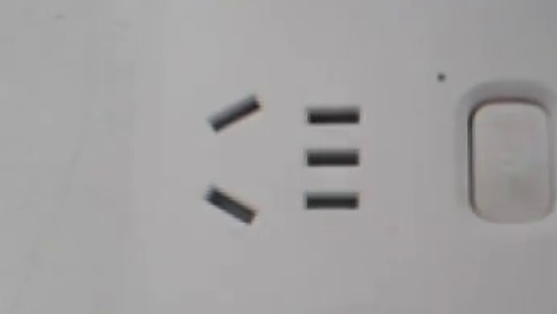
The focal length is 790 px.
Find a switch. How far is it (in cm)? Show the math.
Location: (509, 135)
Edges: (512, 101), (512, 221)
Size in pixels = 221 - 101 = 120 px
Physical size: about 1.7 cm
Depth = focal length * physical size / size in pixels = 790 * 1.7 / 120 = 11.2 cm
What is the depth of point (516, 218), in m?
0.108
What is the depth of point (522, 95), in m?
0.112
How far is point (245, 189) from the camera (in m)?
0.112
